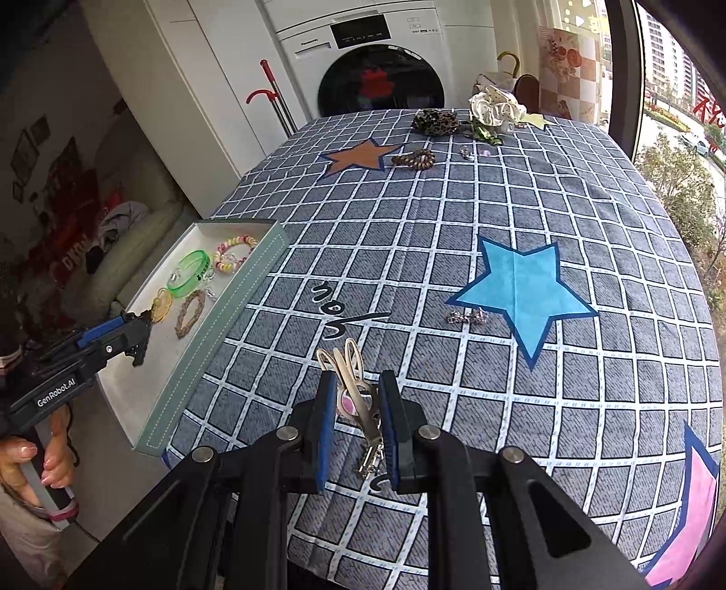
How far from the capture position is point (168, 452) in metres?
0.204

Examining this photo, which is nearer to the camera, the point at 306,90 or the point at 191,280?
the point at 191,280

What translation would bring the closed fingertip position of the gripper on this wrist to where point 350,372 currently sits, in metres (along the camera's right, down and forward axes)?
(-0.003, -0.007, 0.002)

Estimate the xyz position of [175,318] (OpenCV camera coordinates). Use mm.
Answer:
(-230, 11, 303)

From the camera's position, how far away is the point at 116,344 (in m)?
0.144

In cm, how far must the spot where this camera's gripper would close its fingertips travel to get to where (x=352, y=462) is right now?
7.6

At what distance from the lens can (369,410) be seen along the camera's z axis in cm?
12.2

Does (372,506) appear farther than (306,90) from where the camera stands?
No

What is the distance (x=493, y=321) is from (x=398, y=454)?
161 mm

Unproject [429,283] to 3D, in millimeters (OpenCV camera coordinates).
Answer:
(63, -23, 233)

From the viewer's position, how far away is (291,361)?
227mm

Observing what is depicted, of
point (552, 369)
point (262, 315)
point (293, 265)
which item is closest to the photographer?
point (552, 369)

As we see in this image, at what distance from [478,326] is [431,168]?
248 millimetres

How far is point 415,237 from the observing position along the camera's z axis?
26.8 centimetres

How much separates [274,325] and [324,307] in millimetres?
51

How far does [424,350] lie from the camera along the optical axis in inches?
7.87

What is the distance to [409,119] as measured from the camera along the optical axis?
474mm

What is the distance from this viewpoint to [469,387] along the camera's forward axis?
175 millimetres

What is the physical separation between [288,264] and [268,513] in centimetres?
27.4

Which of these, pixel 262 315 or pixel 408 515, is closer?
pixel 408 515

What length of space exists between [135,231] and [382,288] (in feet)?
3.647

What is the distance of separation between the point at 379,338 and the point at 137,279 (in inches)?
42.32

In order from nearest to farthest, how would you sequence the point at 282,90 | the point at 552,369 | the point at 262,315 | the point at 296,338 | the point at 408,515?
1. the point at 408,515
2. the point at 552,369
3. the point at 296,338
4. the point at 262,315
5. the point at 282,90

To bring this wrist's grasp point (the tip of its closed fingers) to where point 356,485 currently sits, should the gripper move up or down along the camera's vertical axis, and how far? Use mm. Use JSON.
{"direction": "down", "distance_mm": 79}

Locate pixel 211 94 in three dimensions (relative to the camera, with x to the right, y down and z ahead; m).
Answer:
(-0.496, -0.742, 0.646)

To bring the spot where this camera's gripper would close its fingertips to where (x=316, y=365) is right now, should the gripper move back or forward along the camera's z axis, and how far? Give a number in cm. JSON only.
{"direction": "forward", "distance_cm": 8.9}

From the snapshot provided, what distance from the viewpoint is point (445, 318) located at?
0.691 ft
